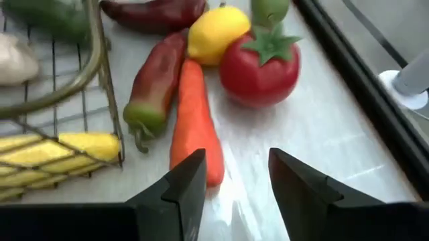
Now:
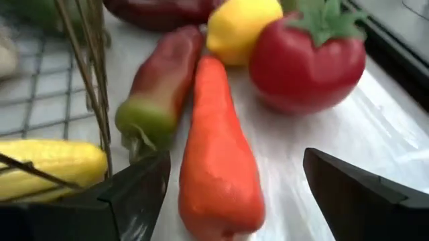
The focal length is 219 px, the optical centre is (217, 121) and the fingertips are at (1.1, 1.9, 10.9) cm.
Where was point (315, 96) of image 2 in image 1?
[263, 97]
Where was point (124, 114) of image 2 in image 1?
[129, 113]
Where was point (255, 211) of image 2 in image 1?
[215, 177]
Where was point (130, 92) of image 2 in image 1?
[132, 96]
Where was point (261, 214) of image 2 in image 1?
[220, 178]
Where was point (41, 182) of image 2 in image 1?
[87, 160]
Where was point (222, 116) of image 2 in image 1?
[199, 114]
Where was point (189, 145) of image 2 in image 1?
[175, 135]
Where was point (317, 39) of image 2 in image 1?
[262, 58]
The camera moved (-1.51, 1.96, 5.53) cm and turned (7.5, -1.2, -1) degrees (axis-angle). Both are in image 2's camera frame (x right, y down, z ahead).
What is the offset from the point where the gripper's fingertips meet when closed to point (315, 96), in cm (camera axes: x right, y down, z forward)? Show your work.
Match in image 1: (263, 97)
Lens distortion: small
Without the rotation = (263, 97) rotated by (-7.5, 1.2, 1) degrees = (268, 127)
Shift in x = 268 - 315 = -47 px
Pixels from centre = 268 - 217 = 51 px
Depth = (focal length · move right - pixels from centre · move ahead) / shift = (219 · (-1.51) - 51 · 5.53) / (-47) = (-330.69 - 282.03) / (-47) = -612.72 / (-47) = 13.0 cm
Right of the camera = (x - centre x) · depth / focal length = (315 - 217) · 13.0 / 219 = 5.8 cm
Down from the camera = (y - centre y) · depth / focal length = (96 - 121) · 13.0 / 219 = -1.5 cm
From the fingertips = (right, down, depth) - fingertips = (5.8, -1.5, 13.0) - (1.1, 1.9, 10.9) = (4.7, -3.4, 2.1) cm
Is that point where the fingertips would close? no
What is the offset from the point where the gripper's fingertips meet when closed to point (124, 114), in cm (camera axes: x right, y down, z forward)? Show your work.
Match in image 1: (129, 113)
Lens distortion: small
Without the rotation = (129, 113) rotated by (-7.5, 1.2, 1) degrees = (134, 140)
Shift in y = 140 - 114 = 26 px
Pixels from centre = 140 - 121 = 19 px
Depth = (focal length · move down - pixels from centre · move ahead) / shift = (219 · 1.96 - 19 · 5.53) / 26 = (429.24 - 105.07) / 26 = 324.17 / 26 = 12.5 cm
Right of the camera = (x - centre x) · depth / focal length = (124 - 217) · 12.5 / 219 = -5.3 cm
Down from the camera = (y - centre y) · depth / focal length = (114 - 121) · 12.5 / 219 = -0.4 cm
From the fingertips = (right, down, depth) - fingertips = (-5.3, -0.4, 12.5) - (1.1, 1.9, 10.9) = (-6.4, -2.3, 1.6) cm
Is that point where the fingertips would close? no
